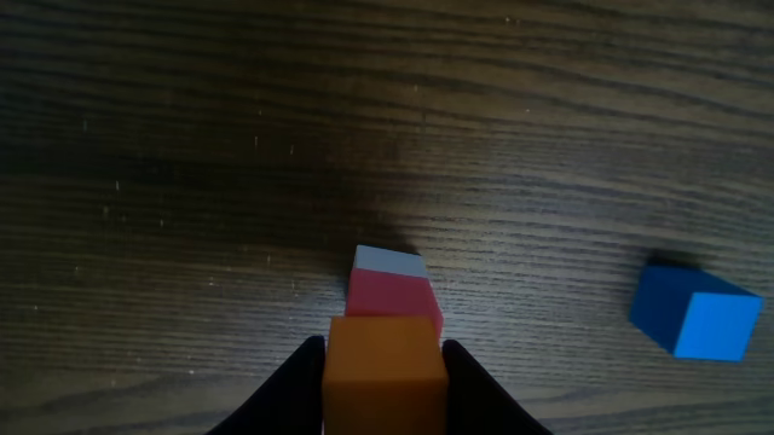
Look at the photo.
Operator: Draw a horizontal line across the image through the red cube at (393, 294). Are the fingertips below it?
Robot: yes
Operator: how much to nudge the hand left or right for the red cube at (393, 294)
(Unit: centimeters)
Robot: right 0.3 cm
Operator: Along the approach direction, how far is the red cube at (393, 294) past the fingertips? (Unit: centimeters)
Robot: around 2.7 cm
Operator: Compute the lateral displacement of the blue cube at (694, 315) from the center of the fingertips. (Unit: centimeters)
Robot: right 10.8 cm
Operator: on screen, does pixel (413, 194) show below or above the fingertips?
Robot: above
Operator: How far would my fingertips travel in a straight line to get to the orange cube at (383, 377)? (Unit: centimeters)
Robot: around 1.5 cm
